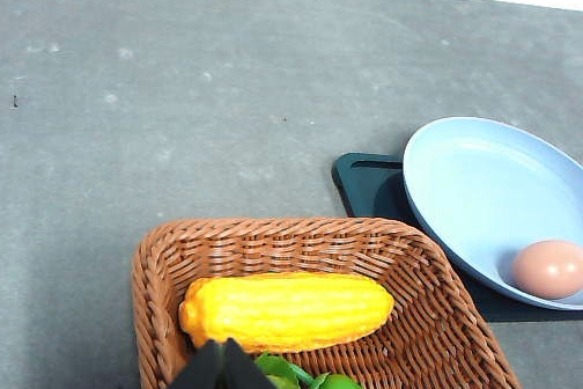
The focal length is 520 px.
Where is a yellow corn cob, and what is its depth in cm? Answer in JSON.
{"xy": [288, 310], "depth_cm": 29.1}
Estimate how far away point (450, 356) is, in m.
0.310
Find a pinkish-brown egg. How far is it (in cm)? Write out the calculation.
Location: (548, 269)
Endpoints: (547, 240), (547, 299)
Apparent span = 299 − 240 = 59 px
Real span ≈ 4.5 cm
Distance = focal length × real span / apparent span = 520 × 4.5 / 59 = 39.7 cm
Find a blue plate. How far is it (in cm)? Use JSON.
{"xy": [473, 185], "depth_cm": 48.6}
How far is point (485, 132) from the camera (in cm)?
51.5
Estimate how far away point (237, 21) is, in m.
0.604
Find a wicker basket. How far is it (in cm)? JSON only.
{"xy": [444, 296], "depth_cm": 32.1}
